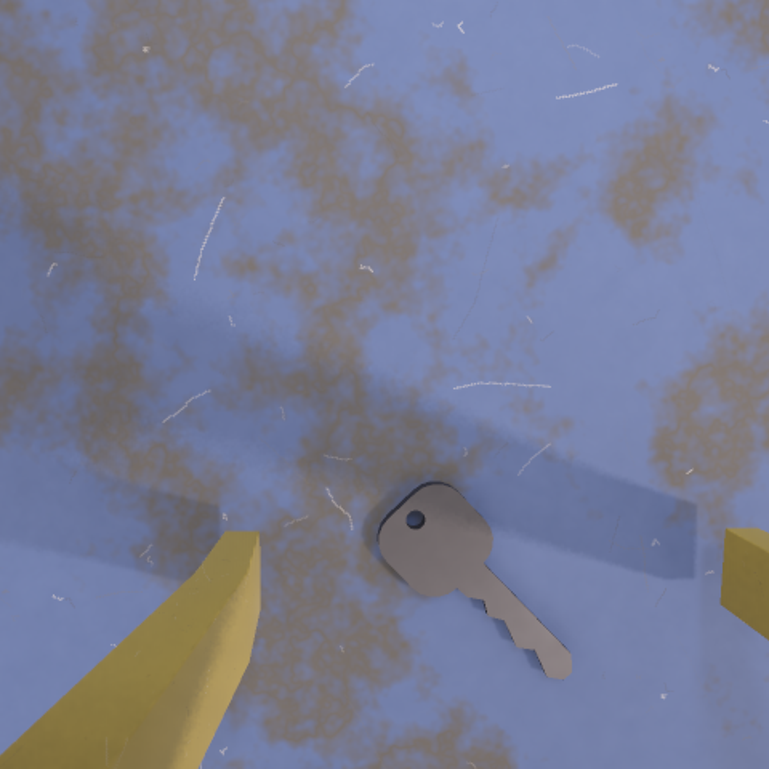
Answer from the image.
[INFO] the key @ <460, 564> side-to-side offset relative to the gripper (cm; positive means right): -0.6
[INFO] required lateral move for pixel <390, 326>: left
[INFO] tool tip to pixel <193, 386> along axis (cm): 0.9
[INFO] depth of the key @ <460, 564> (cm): 14.1
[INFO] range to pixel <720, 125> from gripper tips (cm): 10.0
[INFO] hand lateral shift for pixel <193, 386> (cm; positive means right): -6.0
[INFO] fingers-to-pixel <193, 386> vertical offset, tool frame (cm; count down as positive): -3.5
